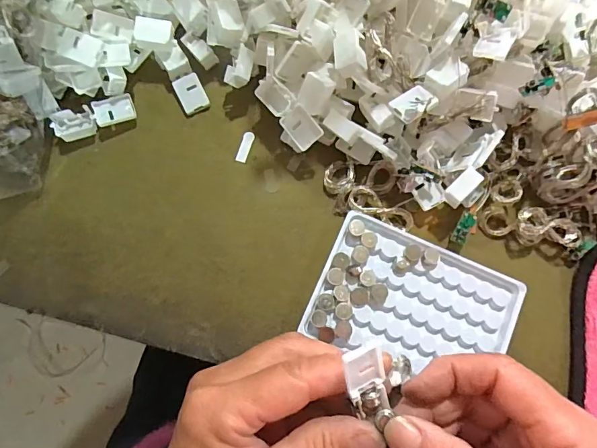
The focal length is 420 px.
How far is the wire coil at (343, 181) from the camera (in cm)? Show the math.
Opposite edges: (339, 161), (339, 194)
Real span ≈ 2.4 cm
Span in the image = 194 - 161 = 33 px
Depth = focal length * real span / span in the image = 420 * 2.4 / 33 = 30.5 cm
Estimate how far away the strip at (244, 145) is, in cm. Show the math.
Opposite edges: (251, 132), (239, 162)
Real span ≈ 2.4 cm
Span in the image = sqrt((251 - 239)^2 + (162 - 132)^2) = 32 px
Depth = focal length * real span / span in the image = 420 * 2.4 / 32 = 31.5 cm
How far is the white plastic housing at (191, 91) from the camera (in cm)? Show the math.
Opposite edges: (182, 76), (199, 112)
Real span ≈ 2.9 cm
Span in the image = sqrt((199 - 182)^2 + (112 - 76)^2) = 40 px
Depth = focal length * real span / span in the image = 420 * 2.9 / 40 = 30.4 cm
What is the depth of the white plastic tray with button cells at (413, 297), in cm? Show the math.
Opposite edges: (323, 267), (509, 347)
Real span ≈ 13.5 cm
Span in the image = sqrt((509 - 323)^2 + (347 - 267)^2) = 202 px
Depth = focal length * real span / span in the image = 420 * 13.5 / 202 = 28.1 cm
